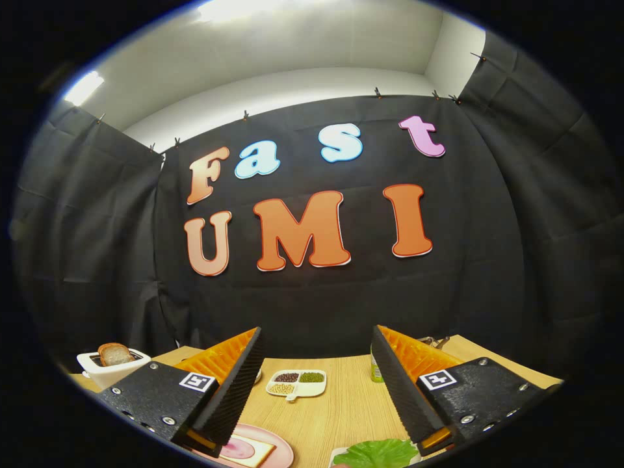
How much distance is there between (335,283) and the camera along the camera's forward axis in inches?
29.98

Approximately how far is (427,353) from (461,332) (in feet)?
2.722

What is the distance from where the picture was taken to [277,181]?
94.5 centimetres

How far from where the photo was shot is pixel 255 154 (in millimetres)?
1047

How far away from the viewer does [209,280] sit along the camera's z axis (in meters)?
0.907

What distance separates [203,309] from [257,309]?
0.326 m

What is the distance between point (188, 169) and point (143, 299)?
0.949m

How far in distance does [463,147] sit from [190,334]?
1807mm

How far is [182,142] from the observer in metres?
1.311

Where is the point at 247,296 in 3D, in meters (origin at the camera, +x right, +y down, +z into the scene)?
(-0.272, 0.297, 0.836)

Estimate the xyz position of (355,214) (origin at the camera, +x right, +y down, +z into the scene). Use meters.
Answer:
(0.166, -0.086, 0.807)

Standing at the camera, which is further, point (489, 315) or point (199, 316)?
point (199, 316)

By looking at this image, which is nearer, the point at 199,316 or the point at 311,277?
the point at 311,277

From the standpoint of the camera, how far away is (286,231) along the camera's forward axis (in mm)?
851

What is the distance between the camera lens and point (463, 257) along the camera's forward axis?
2.221 ft

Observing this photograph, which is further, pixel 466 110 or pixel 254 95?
pixel 254 95

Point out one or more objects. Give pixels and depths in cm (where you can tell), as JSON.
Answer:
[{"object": "white tray", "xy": [337, 452]}, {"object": "browned toast slice", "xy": [115, 353]}, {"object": "pink round slice", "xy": [242, 448]}, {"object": "divided dish", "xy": [296, 383], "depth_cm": 42.3}]

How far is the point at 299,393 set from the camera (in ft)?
1.218
